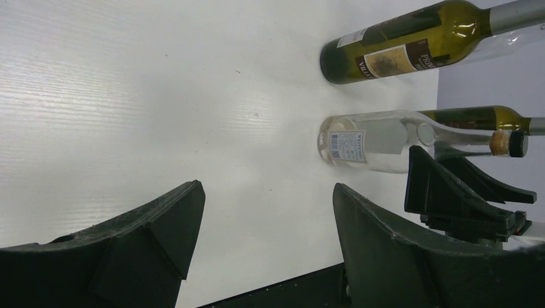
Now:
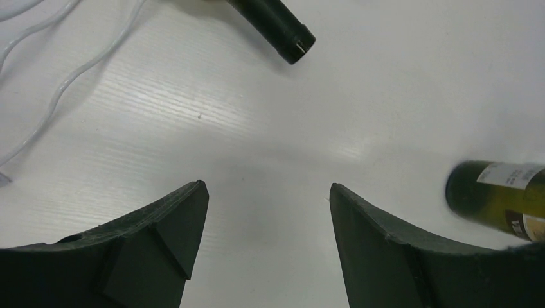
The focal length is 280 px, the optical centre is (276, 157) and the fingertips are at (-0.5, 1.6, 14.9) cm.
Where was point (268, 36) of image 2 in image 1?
out of view
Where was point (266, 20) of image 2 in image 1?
out of view
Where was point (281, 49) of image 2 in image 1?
out of view
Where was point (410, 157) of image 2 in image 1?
[292, 38]
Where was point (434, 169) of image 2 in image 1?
[310, 48]
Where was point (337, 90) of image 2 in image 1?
out of view
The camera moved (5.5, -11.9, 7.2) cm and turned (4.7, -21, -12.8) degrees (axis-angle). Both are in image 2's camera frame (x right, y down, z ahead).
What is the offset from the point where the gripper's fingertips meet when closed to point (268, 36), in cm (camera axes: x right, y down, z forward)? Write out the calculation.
Same point in image 1: out of view, so can't triangulate
Depth by eye: about 21.9 cm
Right of the camera = (x - centre x) * depth / focal length = (268 - 276) * 21.9 / 280 = -0.6 cm
Down from the camera = (y - centre y) * depth / focal length = (36 - 157) * 21.9 / 280 = -9.5 cm
From the fingertips = (right, down, depth) - fingertips = (-0.6, -9.5, 21.9) - (-0.5, 1.6, 14.9) = (-0.1, -11.1, 7.0) cm
Is that point where the fingertips would close? no
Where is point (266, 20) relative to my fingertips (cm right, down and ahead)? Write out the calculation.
Same point in image 1: out of view, so can't triangulate
Depth by eye: about 21.1 cm
Right of the camera: about -0.7 cm
Down from the camera: about -10.5 cm
From the fingertips = (right, down, depth) - fingertips = (-0.7, -10.5, 21.1) - (-0.5, 1.6, 14.9) = (-0.2, -12.1, 6.2) cm
Is that point where the fingertips would close? no
